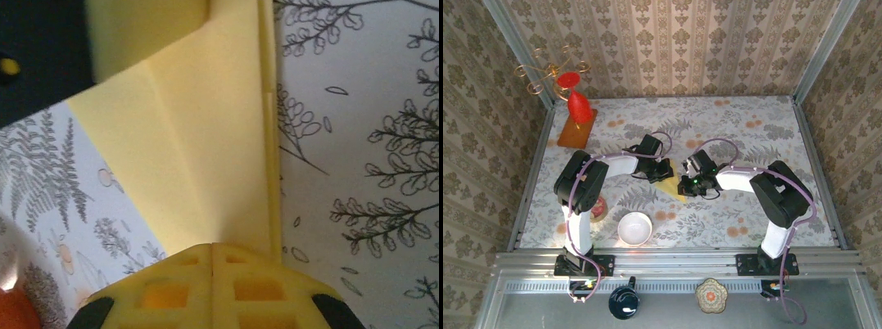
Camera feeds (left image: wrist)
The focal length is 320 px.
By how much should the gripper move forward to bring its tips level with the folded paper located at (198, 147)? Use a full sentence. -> Measured along the approach axis, the fingertips are short of the folded paper located at (198, 147) by 1.7 cm.
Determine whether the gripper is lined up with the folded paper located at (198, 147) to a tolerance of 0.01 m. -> nope
